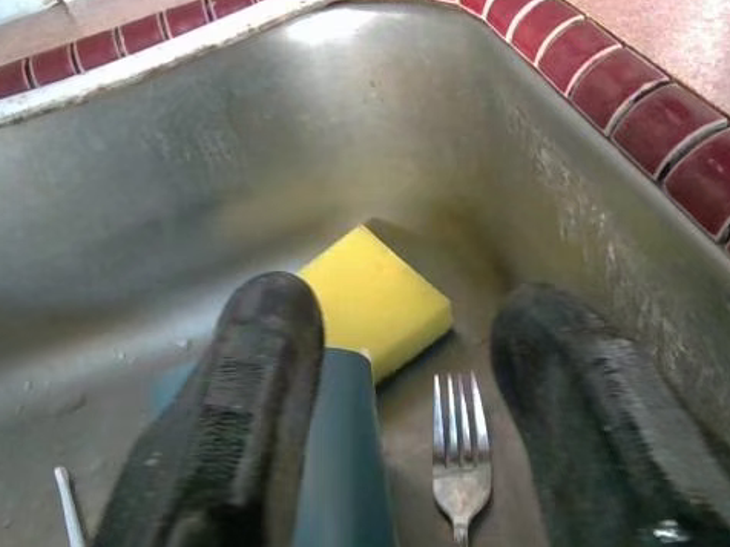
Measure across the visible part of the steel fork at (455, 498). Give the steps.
True span: about 2.1 cm
Opposite edges: (434, 498), (489, 498)
Span in pixels = 489 - 434 = 55 px
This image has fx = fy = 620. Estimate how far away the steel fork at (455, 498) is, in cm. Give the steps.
Depth = focal length * true span / span in pixels = 620 * 2.1 / 55 = 23.7 cm
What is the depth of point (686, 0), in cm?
15.6
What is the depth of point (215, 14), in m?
0.244
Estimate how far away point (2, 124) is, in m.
0.238
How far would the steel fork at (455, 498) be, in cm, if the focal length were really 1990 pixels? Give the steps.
Depth = focal length * true span / span in pixels = 1990 * 2.1 / 55 = 76.0 cm
